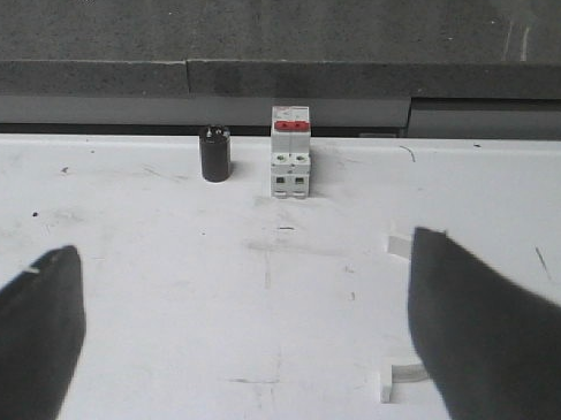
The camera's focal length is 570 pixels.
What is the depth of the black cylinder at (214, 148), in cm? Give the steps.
True size ≈ 5.5 cm
Edge pixels: (214, 126), (214, 181)
Size in the image = 181 - 126 = 55 px
Distance from the camera = focal length × true size / size in the image = 570 × 5.5 / 55 = 57.0 cm
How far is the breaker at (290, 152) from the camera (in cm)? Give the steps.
True size ≈ 8.3 cm
Edge pixels: (290, 106), (290, 196)
Size in the image = 196 - 106 = 90 px
Distance from the camera = focal length × true size / size in the image = 570 × 8.3 / 90 = 52.6 cm
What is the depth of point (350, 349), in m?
0.406
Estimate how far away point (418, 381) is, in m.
0.385
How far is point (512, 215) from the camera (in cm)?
50.3
